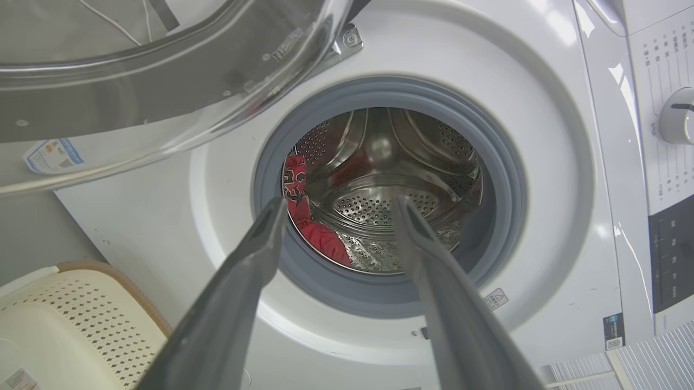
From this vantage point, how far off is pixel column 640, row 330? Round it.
13 inches.
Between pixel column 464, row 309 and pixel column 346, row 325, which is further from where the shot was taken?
Pixel column 346, row 325 is farther.
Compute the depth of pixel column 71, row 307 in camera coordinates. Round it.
Estimated at 14 inches.
